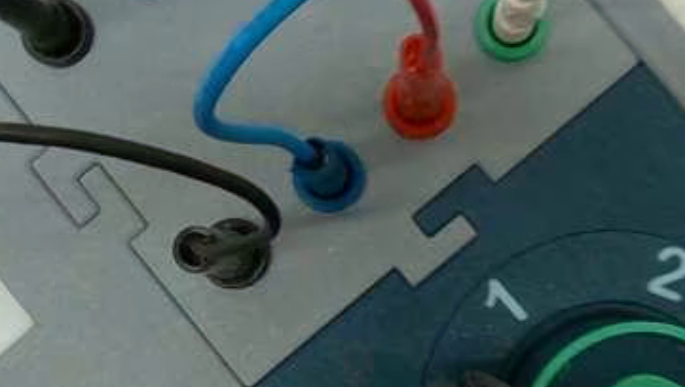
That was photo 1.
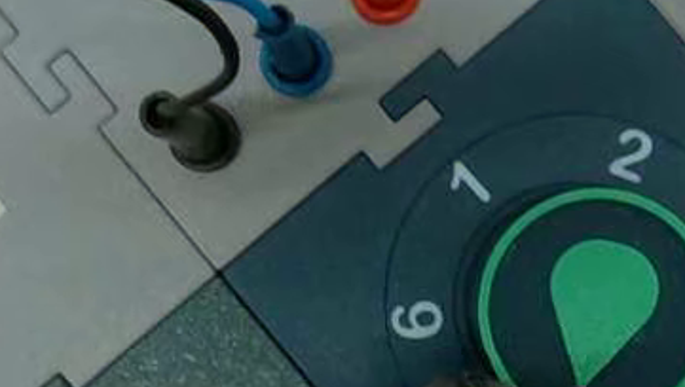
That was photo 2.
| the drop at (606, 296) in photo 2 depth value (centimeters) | 12.7 |
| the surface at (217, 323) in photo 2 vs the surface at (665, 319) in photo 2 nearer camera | surface at (665, 319) in photo 2 |
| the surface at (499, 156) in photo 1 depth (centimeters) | 14.5 |
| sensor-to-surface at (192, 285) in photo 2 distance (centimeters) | 15.0 |
